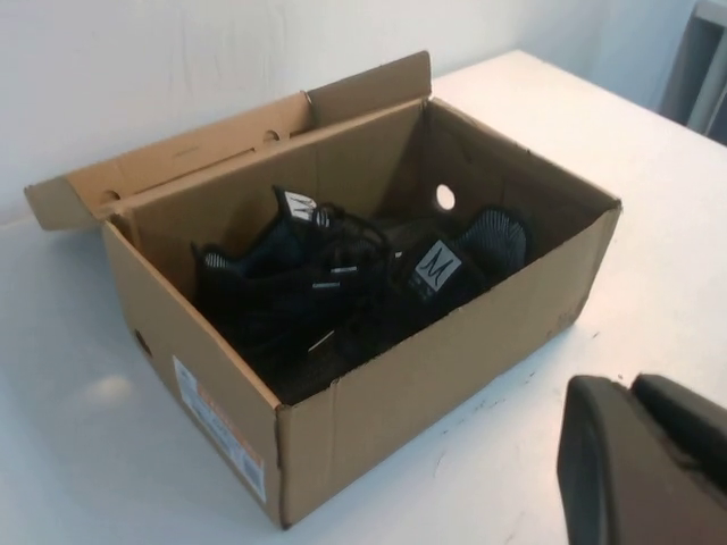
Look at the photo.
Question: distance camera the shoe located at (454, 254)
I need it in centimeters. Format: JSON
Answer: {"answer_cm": 47.6}

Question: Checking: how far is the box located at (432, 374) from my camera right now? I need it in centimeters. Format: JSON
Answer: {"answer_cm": 45.8}

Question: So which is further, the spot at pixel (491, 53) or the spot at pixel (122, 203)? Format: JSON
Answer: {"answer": "spot at pixel (491, 53)"}

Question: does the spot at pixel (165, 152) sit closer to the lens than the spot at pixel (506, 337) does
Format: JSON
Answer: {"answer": false}

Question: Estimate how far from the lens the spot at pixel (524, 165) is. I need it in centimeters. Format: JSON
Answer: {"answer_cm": 57.2}

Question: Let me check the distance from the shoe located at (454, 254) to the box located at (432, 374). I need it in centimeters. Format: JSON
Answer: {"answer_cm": 8.4}

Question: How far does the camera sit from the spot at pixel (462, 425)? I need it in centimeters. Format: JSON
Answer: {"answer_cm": 51.9}

